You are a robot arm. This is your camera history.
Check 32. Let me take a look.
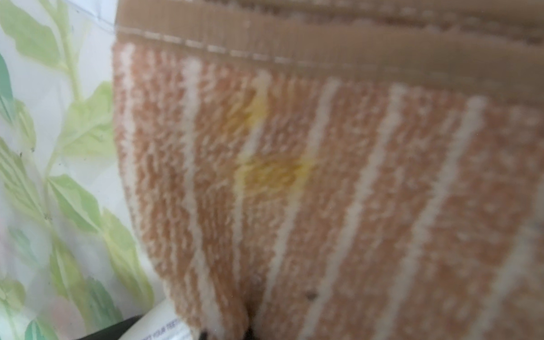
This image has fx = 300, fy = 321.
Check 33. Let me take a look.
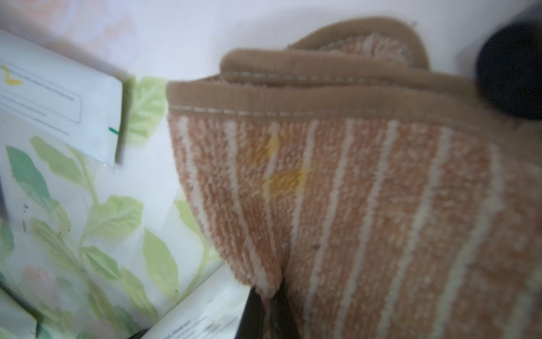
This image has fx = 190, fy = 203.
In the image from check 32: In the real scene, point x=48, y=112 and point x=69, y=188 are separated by 3.5cm, point to point.
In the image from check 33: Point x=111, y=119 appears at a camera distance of 10.5cm.
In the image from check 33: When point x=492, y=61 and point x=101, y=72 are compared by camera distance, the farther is point x=101, y=72.
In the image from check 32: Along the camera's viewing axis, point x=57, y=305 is 16.1cm out.
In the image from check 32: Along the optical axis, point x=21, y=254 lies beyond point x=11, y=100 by 3.0cm.
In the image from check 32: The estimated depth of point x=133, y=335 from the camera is 11.7cm.
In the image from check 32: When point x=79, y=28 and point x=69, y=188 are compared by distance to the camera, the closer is point x=79, y=28.
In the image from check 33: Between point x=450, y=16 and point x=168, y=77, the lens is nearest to point x=450, y=16.
